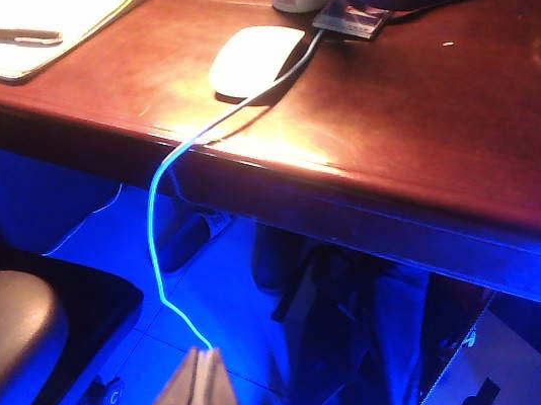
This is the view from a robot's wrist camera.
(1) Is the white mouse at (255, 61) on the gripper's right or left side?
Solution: right
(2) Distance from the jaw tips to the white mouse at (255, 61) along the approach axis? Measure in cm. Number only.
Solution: 31.6
